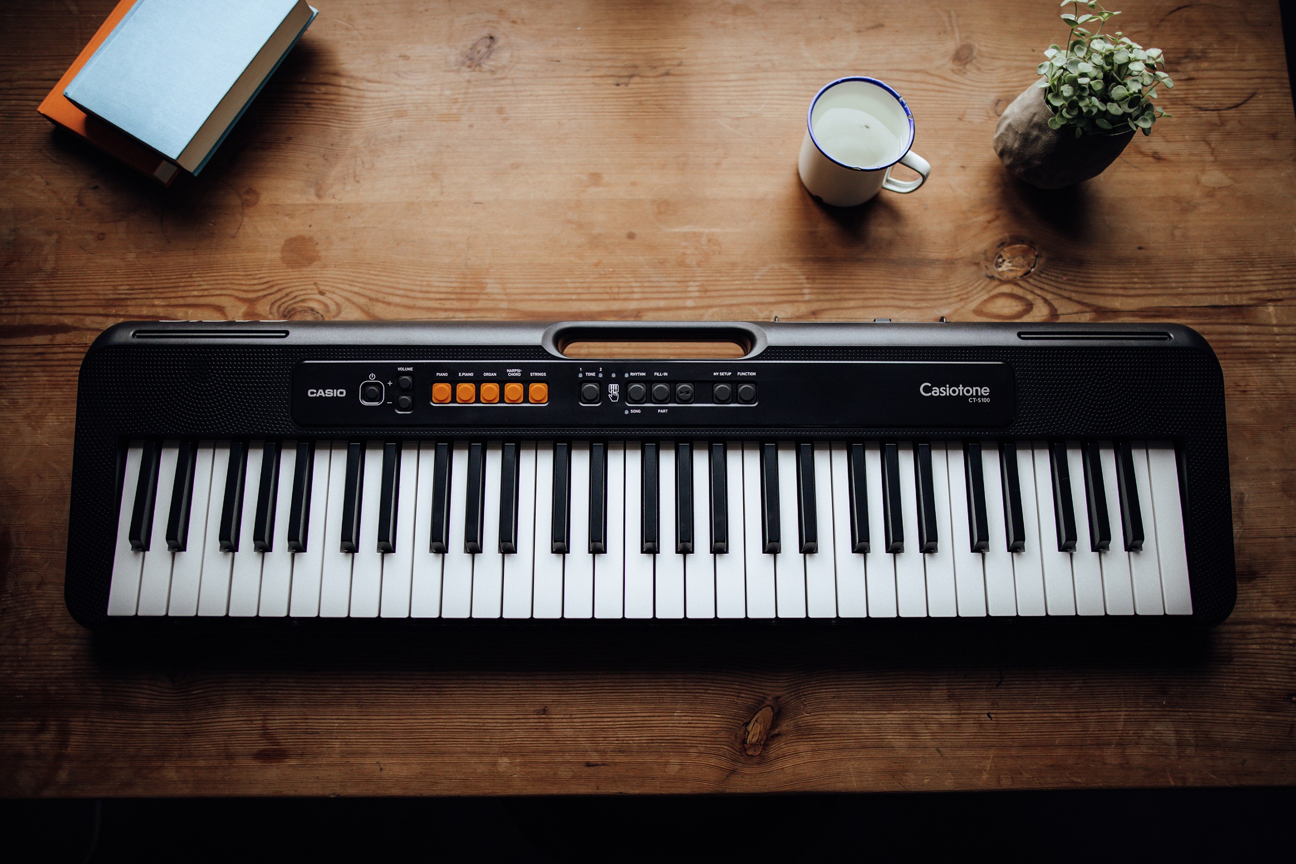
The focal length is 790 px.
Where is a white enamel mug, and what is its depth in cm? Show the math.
Pixel: (858, 143)
Edge pixels: (839, 206), (876, 79)
Span in pixels = sqrt((876 - 839)**2 + (206 - 79)**2) = 132 px
True span ~ 11.2 cm
Depth = focal length * true span / span in pixels = 790 * 11.2 / 132 = 67.0 cm
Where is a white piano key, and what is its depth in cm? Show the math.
Pixel: (756, 539)
Edge pixels: (748, 442), (761, 617)
Span in pixels = sqrt((761 - 748)**2 + (617 - 442)**2) = 175 px
True span ~ 13.5 cm
Depth = focal length * true span / span in pixels = 790 * 13.5 / 175 = 60.9 cm
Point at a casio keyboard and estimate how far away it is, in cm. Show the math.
Pixel: (647, 476)
Edge pixels: (75, 476), (1228, 476)
Span in pixels = 1228 - 75 = 1153 px
True span ~ 89.7 cm
Depth = focal length * true span / span in pixels = 790 * 89.7 / 1153 = 61.5 cm
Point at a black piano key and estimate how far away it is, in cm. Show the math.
Pixel: (720, 499)
Edge pixels: (718, 442), (720, 553)
Span in pixels = sqrt((720 - 718)**2 + (553 - 442)**2) = 111 px
True span ~ 8.6 cm
Depth = focal length * true span / span in pixels = 790 * 8.6 / 111 = 61.2 cm
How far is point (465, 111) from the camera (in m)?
0.720
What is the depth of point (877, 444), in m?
0.631
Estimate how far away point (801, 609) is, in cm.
60.2
